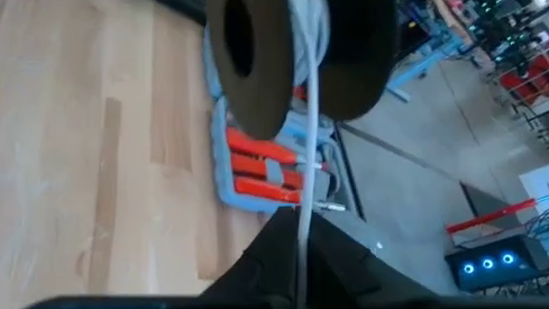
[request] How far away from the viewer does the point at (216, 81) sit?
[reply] 40cm
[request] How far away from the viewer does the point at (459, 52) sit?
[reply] 299cm
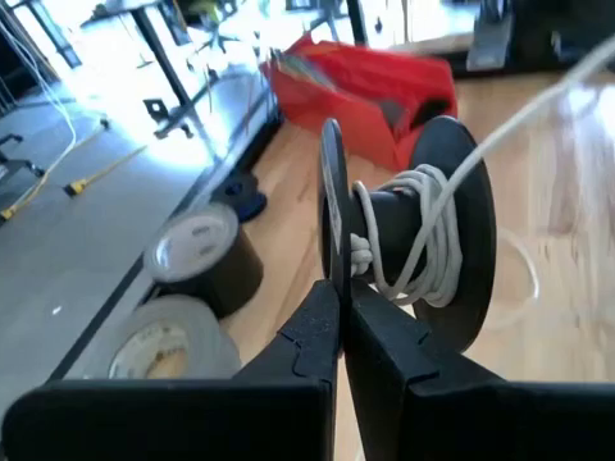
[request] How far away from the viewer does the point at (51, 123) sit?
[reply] 383cm
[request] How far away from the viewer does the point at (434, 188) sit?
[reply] 13cm
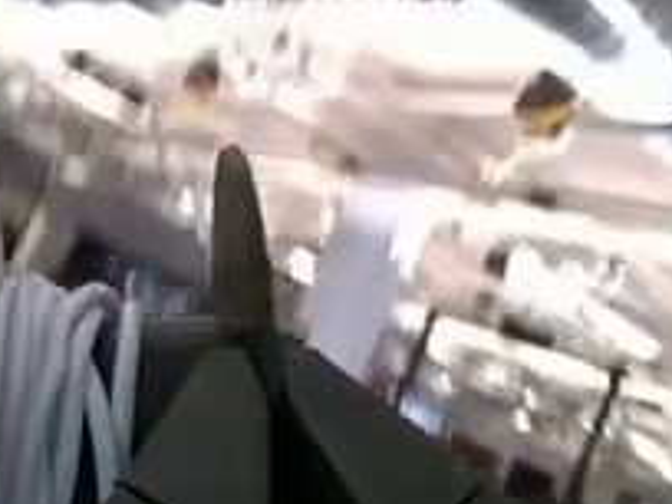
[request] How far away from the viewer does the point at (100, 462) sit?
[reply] 12cm
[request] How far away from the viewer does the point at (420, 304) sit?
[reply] 511cm
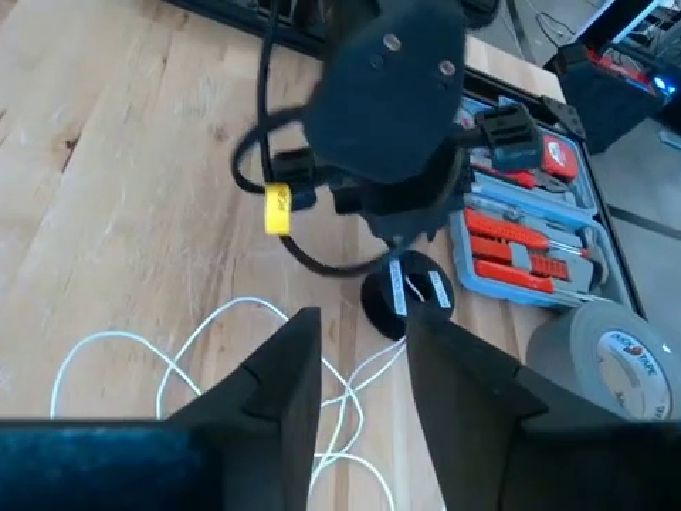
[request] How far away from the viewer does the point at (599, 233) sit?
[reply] 52cm
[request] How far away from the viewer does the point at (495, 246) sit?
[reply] 44cm
